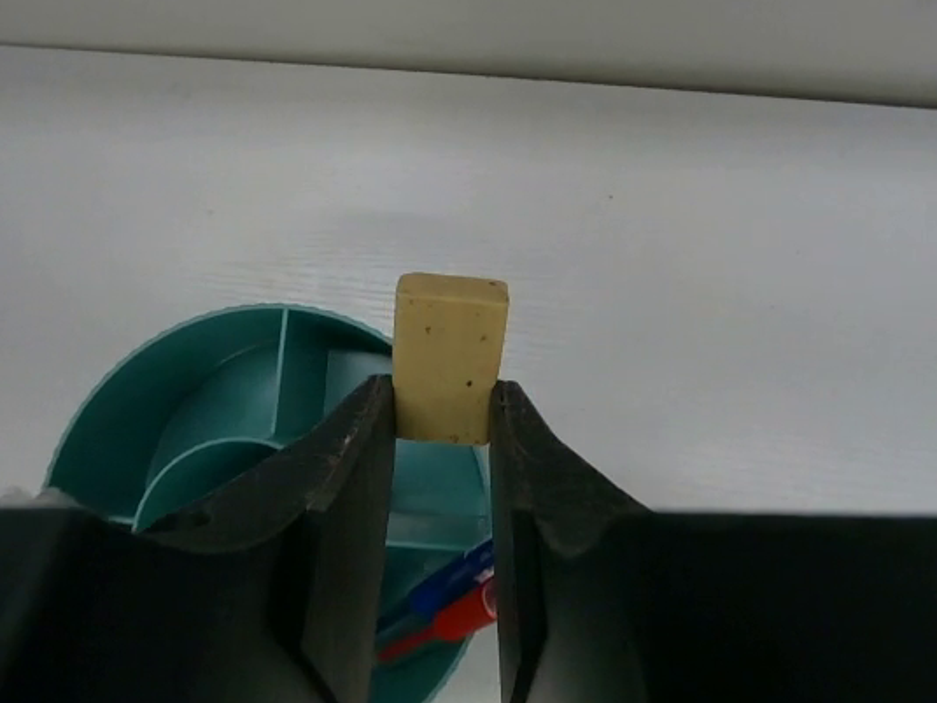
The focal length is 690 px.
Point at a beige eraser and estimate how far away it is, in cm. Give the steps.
Location: (450, 319)
Edges: (439, 440), (454, 277)
Size in the image = sqrt((454 - 439)^2 + (440 - 277)^2) = 164 px
Real size: about 3.5 cm
Distance = focal length * real size / size in the image = 690 * 3.5 / 164 = 14.7 cm
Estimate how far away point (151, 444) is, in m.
0.255
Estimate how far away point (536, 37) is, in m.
0.299
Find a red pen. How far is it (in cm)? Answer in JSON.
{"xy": [459, 619], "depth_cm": 20.4}
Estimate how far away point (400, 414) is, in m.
0.144
